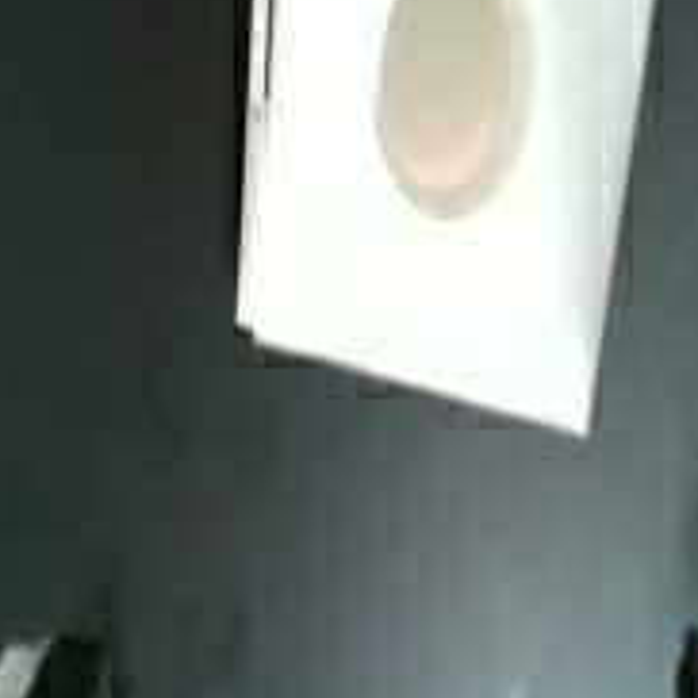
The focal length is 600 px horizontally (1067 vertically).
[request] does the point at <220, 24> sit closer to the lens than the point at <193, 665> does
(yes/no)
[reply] yes
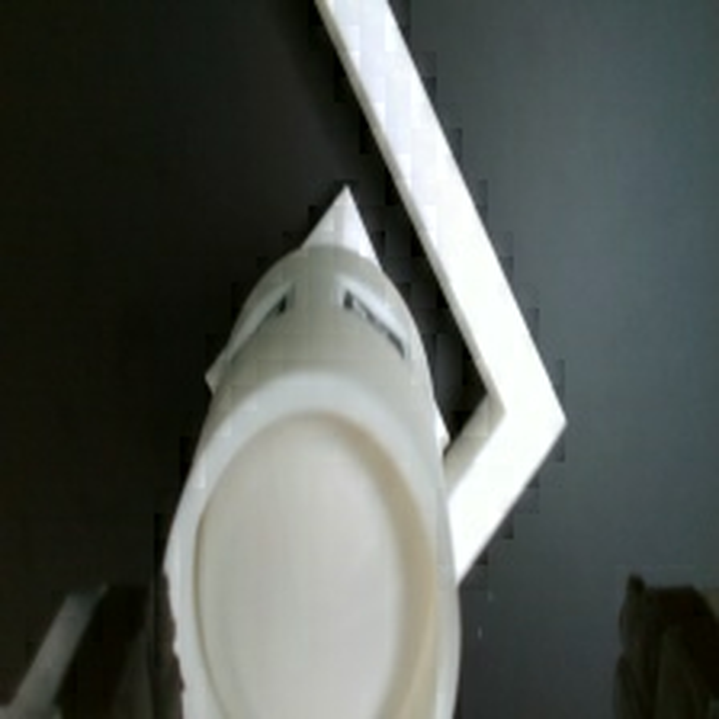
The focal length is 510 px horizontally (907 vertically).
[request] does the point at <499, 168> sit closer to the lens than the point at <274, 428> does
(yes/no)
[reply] no
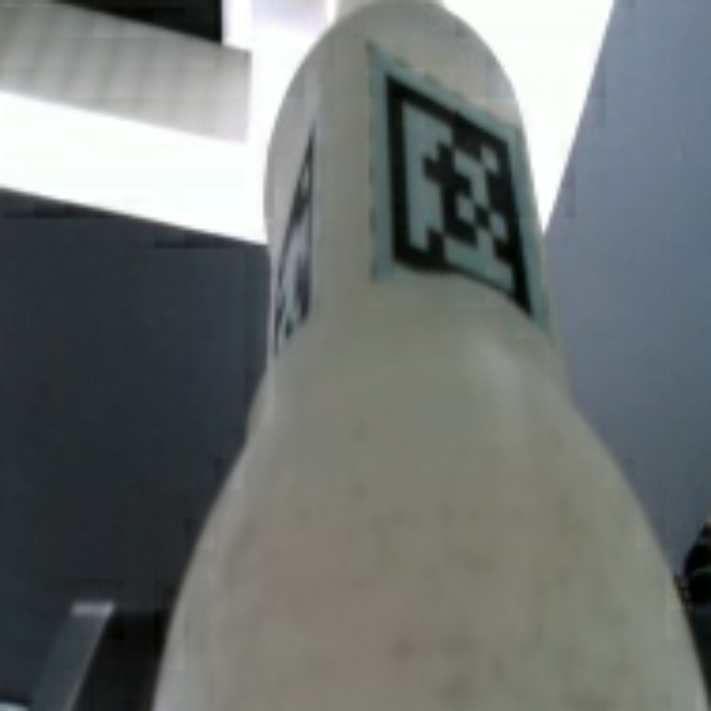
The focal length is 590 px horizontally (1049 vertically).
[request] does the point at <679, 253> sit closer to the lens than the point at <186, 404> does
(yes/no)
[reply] yes
